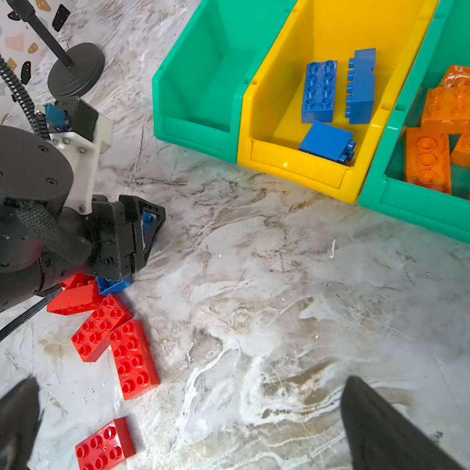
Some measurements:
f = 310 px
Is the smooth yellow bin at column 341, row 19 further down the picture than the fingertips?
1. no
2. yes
1. no

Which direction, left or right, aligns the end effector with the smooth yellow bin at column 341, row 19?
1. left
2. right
2. right

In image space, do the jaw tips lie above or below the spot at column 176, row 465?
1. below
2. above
2. above

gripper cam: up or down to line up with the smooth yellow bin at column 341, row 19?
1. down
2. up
2. up

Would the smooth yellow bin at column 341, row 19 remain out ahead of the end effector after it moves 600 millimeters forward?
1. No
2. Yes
1. No

